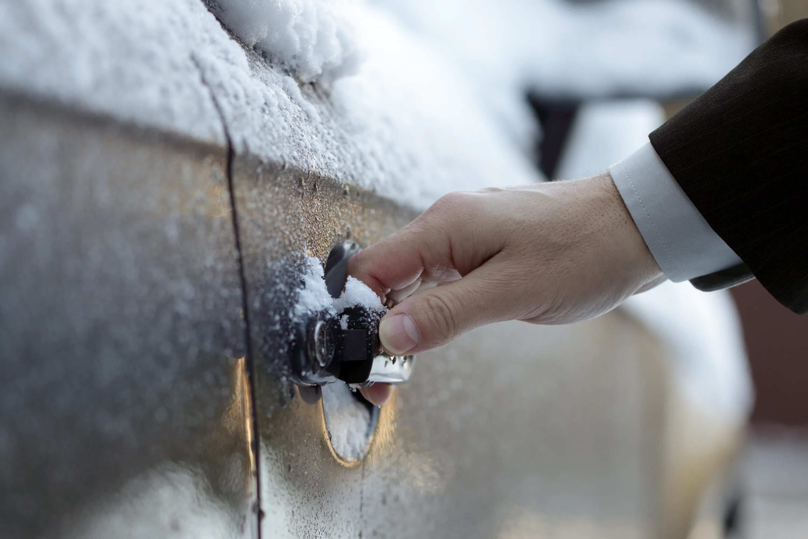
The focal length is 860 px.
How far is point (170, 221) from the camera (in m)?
0.257
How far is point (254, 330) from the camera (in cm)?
28.6
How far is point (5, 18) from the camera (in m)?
0.229
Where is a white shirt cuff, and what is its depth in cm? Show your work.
Position in the image: (669, 218)
Edge pixels: (625, 158), (709, 273)
Apparent size = √((709 − 625)² + (273 − 158)²) = 142 px
Physical size ≈ 6.6 cm
Depth = focal length × physical size / apparent size = 860 × 6.6 / 142 = 40.0 cm
